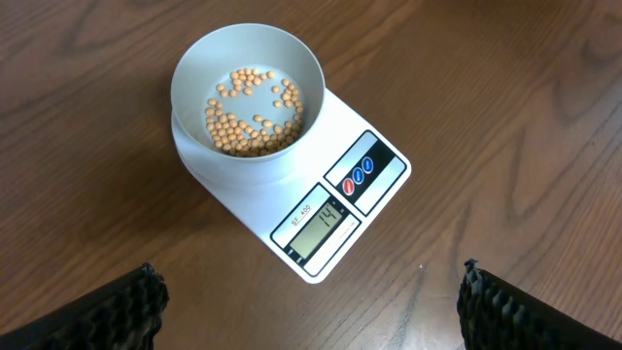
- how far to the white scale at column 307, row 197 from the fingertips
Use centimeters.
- Around 19.5cm.
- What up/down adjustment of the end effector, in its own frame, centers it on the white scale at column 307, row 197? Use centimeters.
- 7.4cm down.
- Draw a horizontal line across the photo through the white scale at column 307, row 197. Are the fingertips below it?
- Yes.
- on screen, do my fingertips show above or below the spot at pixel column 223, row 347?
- Above.
